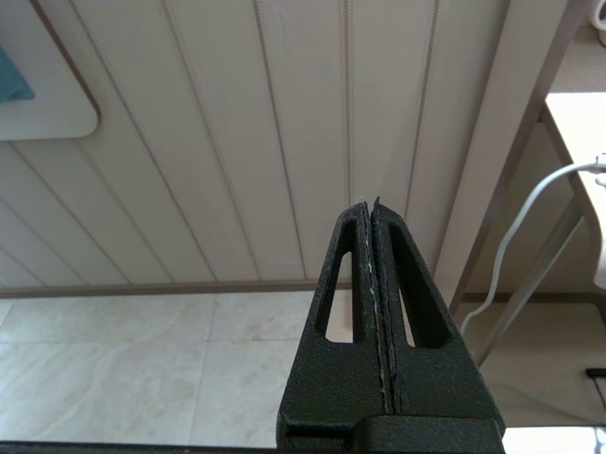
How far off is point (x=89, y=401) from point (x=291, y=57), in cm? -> Roughly 96.2 cm in a straight line.
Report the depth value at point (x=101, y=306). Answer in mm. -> Depth: 1132 mm.
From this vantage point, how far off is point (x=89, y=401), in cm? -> 103.2 cm or so.
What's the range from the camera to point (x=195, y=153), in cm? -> The depth is 68.9 cm.
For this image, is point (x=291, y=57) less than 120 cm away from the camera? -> Yes.
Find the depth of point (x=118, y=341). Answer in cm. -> 108.5 cm or so.
